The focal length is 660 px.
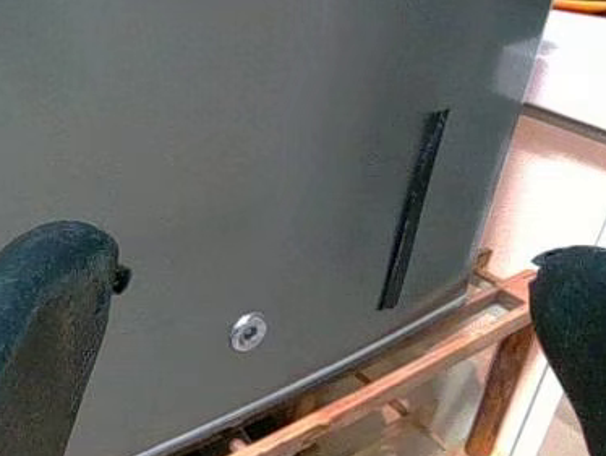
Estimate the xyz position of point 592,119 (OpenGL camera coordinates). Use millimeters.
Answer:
(193, 73, -438)

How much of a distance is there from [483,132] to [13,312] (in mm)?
340

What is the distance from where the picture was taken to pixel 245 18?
23.0cm

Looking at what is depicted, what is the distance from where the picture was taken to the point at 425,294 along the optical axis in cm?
40.6

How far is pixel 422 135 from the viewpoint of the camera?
1.088 ft

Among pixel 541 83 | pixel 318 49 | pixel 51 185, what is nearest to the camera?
pixel 51 185

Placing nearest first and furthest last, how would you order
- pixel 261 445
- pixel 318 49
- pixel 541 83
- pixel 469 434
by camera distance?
pixel 318 49 < pixel 261 445 < pixel 541 83 < pixel 469 434

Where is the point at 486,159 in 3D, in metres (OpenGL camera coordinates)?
(0.110, 0.041, -0.392)

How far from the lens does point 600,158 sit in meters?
0.451

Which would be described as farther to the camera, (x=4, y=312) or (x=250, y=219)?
(x=250, y=219)

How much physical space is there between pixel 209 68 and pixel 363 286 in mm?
167

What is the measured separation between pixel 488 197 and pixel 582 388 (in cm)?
33.9

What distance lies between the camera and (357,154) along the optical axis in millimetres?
303

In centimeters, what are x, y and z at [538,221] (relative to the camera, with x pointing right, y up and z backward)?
(17.6, 0.5, -49.3)

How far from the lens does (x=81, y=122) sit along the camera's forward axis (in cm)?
20.6

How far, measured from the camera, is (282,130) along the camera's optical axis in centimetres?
26.5

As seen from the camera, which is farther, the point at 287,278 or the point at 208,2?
the point at 287,278

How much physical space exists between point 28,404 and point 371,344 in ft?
1.074

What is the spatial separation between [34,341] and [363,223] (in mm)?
267

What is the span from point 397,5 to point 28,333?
0.808ft

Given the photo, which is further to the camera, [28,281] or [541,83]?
[541,83]

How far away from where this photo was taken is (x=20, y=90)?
189mm

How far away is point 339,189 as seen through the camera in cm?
30.5
